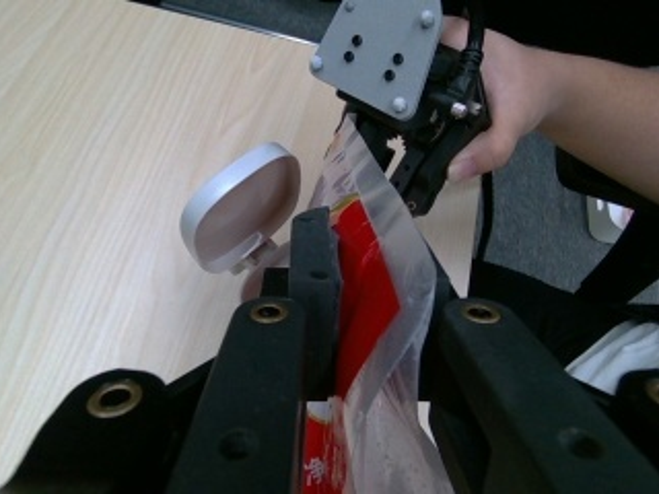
<question>How far is the surface at (330,116) from me, looking through this camera in m?</question>
<answer>I'd estimate 0.456m.</answer>
<question>How far is the surface at (295,46) from me, looking through this camera in m?</question>
<answer>I'd estimate 0.489m.</answer>
<question>How far is the surface at (513,297) from me, looking through this camera in m?</question>
<answer>I'd estimate 0.485m.</answer>
<question>How far is the surface at (124,71) from me, looking through this camera in m?</question>
<answer>I'd estimate 0.455m.</answer>
<question>How far is the surface at (3,305) from me, looking through this camera in m?</question>
<answer>I'd estimate 0.353m.</answer>
